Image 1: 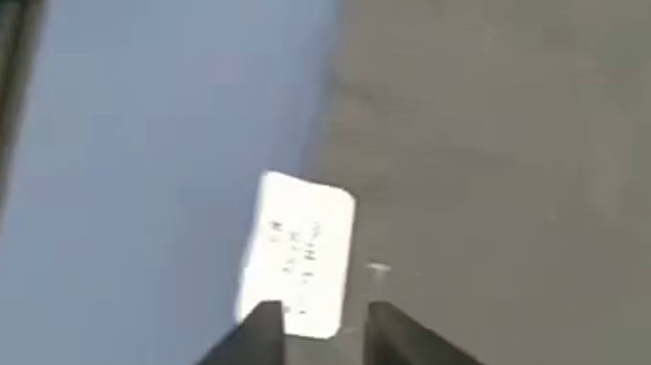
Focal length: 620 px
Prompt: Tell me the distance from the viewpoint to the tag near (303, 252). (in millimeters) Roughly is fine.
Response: About 206 mm

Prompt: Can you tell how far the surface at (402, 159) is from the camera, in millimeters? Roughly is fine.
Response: About 213 mm

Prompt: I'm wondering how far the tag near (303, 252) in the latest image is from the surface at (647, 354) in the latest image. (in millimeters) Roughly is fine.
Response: About 110 mm

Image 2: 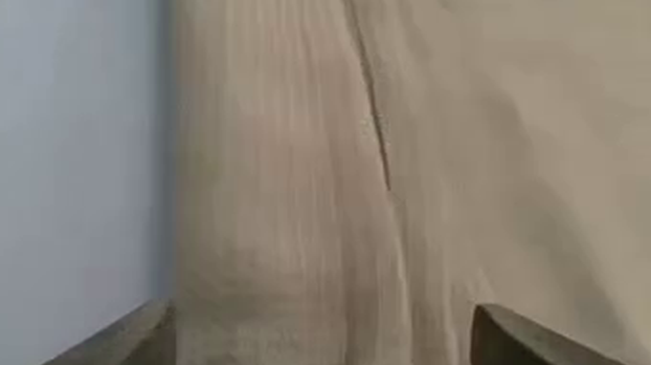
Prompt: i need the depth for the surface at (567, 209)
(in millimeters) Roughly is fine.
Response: About 199 mm

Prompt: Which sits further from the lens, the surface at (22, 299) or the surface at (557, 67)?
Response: The surface at (557, 67)

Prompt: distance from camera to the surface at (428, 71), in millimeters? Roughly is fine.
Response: About 212 mm

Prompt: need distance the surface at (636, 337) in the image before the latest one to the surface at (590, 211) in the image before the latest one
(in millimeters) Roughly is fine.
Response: About 41 mm

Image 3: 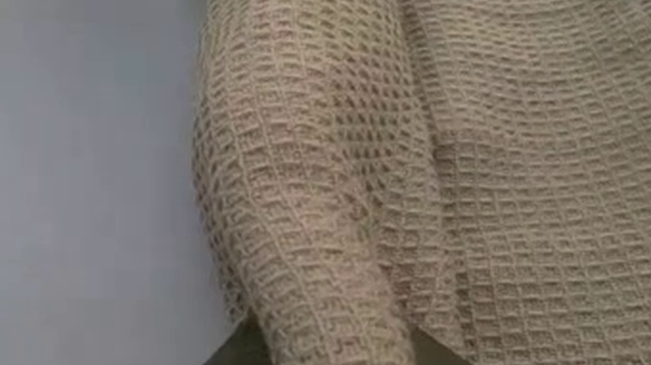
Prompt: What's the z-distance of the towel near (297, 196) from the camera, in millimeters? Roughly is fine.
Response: About 91 mm

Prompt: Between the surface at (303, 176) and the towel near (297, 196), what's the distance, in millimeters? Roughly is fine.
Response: About 4 mm

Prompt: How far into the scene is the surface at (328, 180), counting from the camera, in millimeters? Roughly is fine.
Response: About 95 mm

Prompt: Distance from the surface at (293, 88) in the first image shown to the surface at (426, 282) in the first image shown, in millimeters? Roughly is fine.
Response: About 81 mm

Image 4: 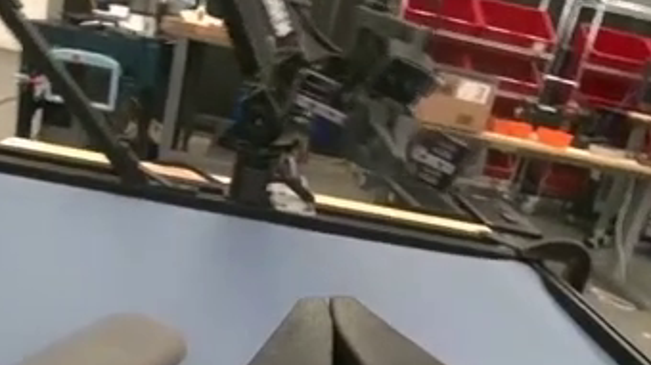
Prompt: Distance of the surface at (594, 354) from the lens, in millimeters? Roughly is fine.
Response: About 597 mm

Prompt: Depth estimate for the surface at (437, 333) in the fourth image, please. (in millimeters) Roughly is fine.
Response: About 563 mm

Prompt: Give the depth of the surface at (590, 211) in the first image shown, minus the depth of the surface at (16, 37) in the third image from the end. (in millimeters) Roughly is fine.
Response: 34 mm

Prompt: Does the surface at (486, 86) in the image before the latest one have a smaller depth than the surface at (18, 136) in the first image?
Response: Yes

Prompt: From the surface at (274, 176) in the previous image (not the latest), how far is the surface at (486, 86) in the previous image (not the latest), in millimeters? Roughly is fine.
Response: About 90 mm

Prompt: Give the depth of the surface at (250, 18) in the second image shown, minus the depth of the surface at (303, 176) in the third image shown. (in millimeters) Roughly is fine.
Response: 86 mm

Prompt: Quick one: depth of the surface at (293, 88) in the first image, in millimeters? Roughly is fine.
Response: About 222 mm

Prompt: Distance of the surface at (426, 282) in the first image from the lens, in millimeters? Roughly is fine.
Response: About 204 mm

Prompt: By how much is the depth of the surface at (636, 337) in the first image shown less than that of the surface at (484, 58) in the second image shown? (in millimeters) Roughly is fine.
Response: 33 mm

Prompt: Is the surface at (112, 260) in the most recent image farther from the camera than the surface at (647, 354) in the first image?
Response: Yes

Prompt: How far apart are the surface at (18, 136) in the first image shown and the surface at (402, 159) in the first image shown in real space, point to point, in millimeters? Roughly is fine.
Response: About 145 mm

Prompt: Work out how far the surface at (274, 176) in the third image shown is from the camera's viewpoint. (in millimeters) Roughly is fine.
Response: About 92 mm

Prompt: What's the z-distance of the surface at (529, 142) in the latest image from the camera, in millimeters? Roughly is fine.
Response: About 3187 mm

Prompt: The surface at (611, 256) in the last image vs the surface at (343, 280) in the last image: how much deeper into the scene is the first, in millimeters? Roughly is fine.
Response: About 3244 mm

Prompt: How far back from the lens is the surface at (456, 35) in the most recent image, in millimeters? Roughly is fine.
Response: About 4083 mm

